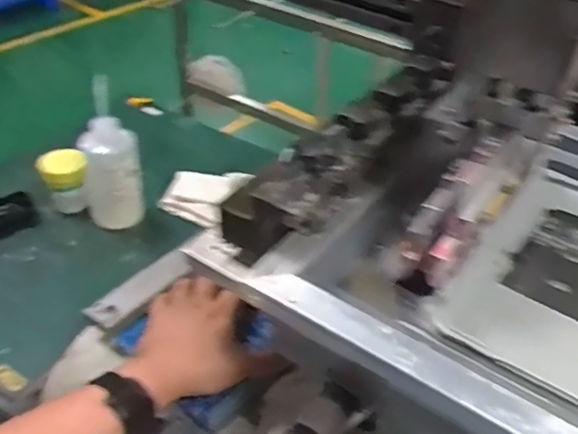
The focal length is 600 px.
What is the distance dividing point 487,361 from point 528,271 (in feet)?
0.379

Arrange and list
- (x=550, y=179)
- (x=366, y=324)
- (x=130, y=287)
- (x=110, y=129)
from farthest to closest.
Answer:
(x=110, y=129) → (x=130, y=287) → (x=550, y=179) → (x=366, y=324)

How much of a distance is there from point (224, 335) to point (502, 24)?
0.386m

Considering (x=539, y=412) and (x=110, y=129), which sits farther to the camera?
(x=110, y=129)

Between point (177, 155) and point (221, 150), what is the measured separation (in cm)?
12.5

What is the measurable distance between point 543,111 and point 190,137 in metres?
0.919

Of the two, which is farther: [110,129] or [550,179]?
[110,129]

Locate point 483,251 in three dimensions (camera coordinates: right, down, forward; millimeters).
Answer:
(171, 31, 524)

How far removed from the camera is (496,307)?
471 millimetres

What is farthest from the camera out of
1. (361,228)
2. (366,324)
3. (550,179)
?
(550,179)

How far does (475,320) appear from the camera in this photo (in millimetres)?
455

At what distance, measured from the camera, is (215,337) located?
0.600 meters

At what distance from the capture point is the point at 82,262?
3.061 ft

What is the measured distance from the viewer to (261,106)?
2.078m

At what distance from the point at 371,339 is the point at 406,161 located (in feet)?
0.688

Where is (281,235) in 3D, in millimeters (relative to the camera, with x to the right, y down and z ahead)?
(-6, 15, 498)

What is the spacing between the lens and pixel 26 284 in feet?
3.017

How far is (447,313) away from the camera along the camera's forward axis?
457 mm

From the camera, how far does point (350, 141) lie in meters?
0.504

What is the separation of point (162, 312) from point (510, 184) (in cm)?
36.4

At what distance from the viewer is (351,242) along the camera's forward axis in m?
0.544

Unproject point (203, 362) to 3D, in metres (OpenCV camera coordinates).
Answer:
(-0.083, 0.142, 0.583)
